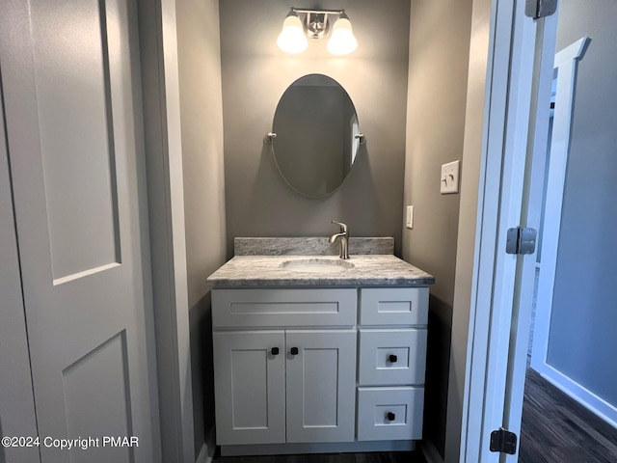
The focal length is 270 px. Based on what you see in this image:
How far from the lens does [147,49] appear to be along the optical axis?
2.75ft

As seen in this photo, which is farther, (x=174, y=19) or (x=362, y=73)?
(x=362, y=73)

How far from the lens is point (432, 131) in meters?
1.25

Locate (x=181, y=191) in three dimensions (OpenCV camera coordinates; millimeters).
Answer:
(-456, -144, 955)

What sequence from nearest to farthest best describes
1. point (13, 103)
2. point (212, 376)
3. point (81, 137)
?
point (13, 103) < point (81, 137) < point (212, 376)

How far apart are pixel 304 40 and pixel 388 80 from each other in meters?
0.53

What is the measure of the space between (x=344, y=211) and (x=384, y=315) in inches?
27.8

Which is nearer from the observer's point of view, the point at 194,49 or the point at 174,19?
the point at 174,19

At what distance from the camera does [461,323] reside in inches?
38.9

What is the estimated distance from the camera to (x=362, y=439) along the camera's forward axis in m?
1.16

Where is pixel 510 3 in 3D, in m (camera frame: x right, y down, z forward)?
(0.64, -0.72, 0.84)

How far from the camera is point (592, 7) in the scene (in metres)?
1.50

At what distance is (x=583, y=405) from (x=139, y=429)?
230 centimetres

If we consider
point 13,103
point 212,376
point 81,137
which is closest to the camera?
point 13,103

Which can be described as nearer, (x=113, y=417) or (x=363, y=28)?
(x=113, y=417)

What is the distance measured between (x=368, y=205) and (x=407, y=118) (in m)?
0.55

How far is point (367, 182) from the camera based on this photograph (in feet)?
5.29

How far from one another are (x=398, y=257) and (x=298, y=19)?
1427 mm

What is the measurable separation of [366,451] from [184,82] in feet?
5.84

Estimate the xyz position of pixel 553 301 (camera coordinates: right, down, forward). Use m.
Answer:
(1.63, 0.46, 1.76)

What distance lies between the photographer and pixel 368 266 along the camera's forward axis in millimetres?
1310

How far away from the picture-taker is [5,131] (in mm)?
477

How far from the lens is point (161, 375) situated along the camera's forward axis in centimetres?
94
